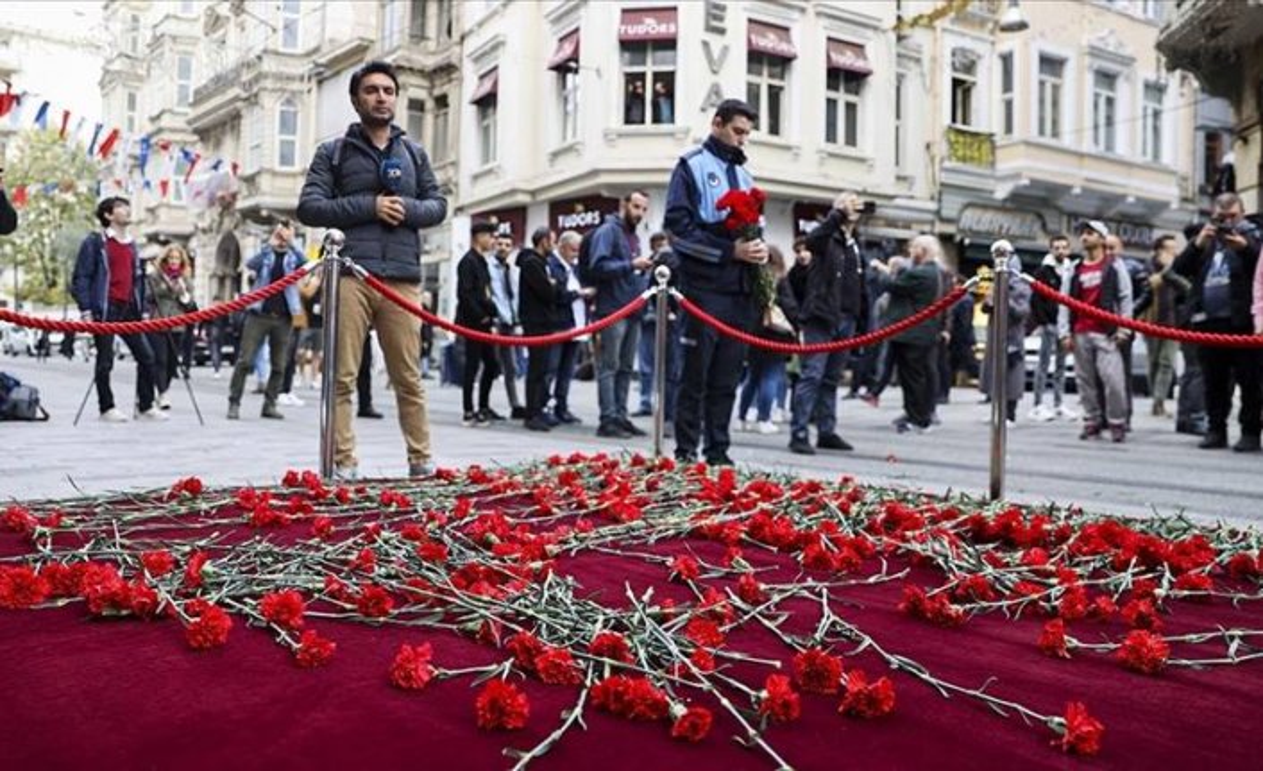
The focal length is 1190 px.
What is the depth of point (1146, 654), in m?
2.62
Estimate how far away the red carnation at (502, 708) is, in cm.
206.4
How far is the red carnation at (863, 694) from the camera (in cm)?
219.5
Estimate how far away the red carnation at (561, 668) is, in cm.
234.8
